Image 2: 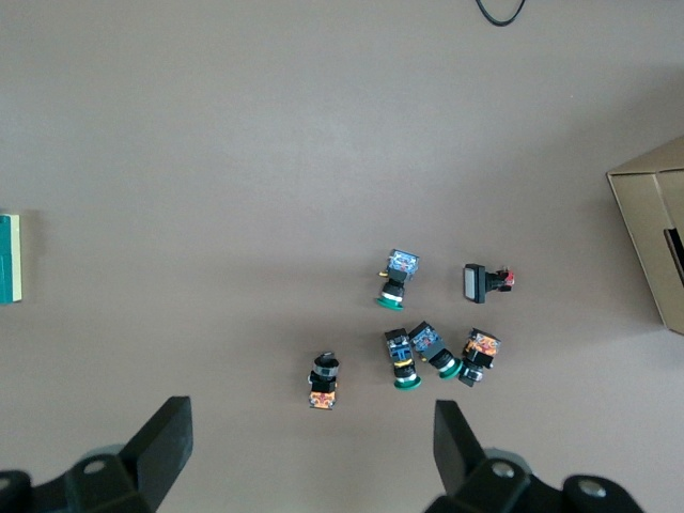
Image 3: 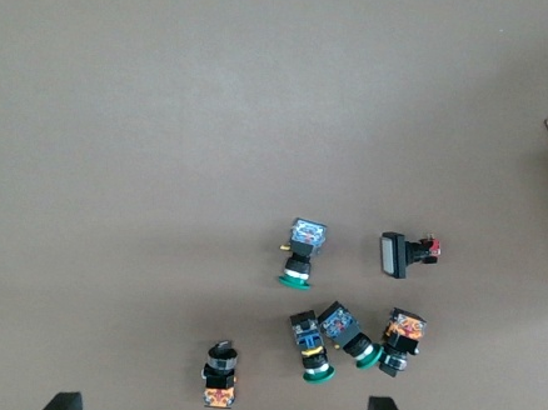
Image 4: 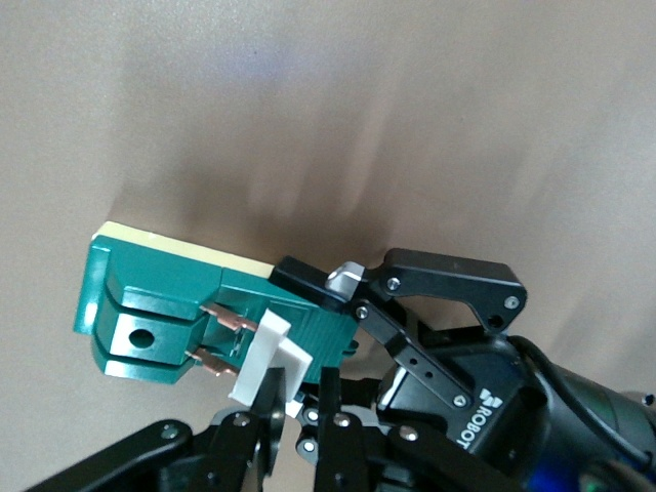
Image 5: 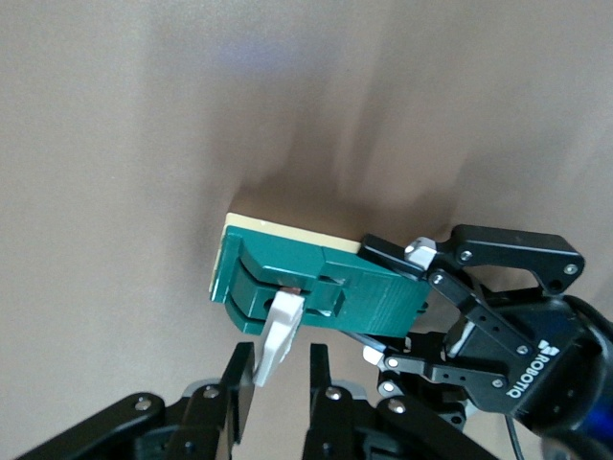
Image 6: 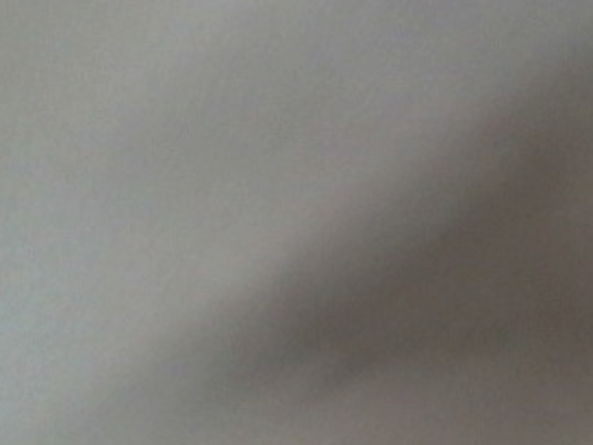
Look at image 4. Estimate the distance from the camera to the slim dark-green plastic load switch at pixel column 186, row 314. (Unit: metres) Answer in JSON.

{"result_m": 0.146}

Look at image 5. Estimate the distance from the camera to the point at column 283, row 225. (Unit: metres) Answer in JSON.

{"result_m": 0.208}

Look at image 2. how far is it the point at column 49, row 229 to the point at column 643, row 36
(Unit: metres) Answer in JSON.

{"result_m": 0.838}

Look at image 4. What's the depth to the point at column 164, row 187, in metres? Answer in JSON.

{"result_m": 0.170}

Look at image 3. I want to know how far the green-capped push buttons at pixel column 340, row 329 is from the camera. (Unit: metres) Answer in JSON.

{"result_m": 0.555}

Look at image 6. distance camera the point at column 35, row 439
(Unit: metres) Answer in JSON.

{"result_m": 0.298}

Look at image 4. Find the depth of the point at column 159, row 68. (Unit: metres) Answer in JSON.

{"result_m": 0.152}

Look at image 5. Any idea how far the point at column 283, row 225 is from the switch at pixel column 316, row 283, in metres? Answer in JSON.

{"result_m": 0.040}

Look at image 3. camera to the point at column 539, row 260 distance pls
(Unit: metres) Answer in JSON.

{"result_m": 0.584}

